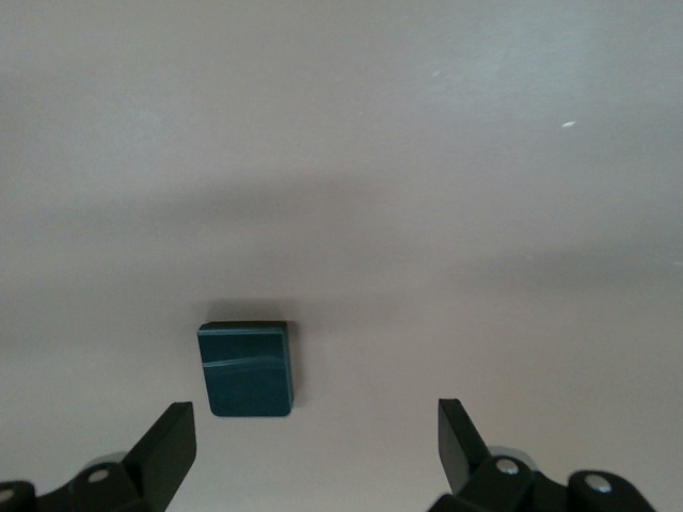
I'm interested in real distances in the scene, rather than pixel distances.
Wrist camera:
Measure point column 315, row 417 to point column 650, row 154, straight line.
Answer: Measured point to point, point column 315, row 417 and point column 650, row 154 are 327 mm apart.
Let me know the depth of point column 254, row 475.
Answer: The distance between the lens and point column 254, row 475 is 382 mm.
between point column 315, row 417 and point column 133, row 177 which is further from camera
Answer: When point column 315, row 417 and point column 133, row 177 are compared by camera distance, the farther is point column 315, row 417.
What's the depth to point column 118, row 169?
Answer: The z-distance from the camera to point column 118, row 169 is 309 mm.
